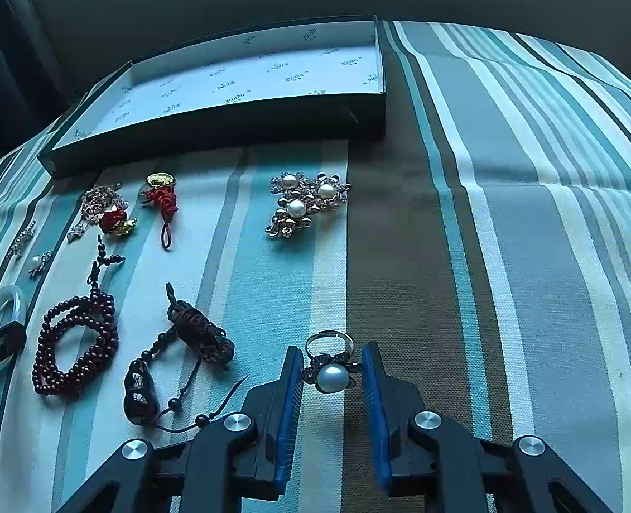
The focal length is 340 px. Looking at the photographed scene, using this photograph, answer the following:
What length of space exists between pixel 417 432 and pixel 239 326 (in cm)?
10.3

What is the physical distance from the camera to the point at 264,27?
1.103ft

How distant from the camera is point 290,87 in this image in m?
0.283

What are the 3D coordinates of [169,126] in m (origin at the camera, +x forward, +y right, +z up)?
(0.224, -0.108, 0.096)

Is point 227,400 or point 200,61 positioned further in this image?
point 200,61

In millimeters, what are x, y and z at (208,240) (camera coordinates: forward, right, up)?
(188, -61, 9)

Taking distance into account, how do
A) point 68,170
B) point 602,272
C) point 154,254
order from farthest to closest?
point 68,170, point 154,254, point 602,272

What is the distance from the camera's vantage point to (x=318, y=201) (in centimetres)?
17.6

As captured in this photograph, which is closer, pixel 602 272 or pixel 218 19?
pixel 602 272

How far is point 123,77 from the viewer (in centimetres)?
36.0

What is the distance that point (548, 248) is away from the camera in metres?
0.151

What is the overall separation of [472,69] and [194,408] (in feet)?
1.201

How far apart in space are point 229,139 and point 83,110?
0.779 feet

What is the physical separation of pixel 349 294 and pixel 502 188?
0.375 ft

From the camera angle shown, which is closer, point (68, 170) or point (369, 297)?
point (369, 297)

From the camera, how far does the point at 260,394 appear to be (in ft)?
0.296

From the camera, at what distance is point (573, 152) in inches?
7.62

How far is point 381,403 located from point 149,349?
12.2cm

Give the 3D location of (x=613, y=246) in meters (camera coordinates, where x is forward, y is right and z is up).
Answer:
(0.142, 0.173, 0.008)

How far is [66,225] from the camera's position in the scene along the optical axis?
0.226m

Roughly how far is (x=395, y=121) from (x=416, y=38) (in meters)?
0.269

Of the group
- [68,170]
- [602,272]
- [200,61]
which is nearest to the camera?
[602,272]

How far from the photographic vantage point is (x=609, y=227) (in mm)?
149
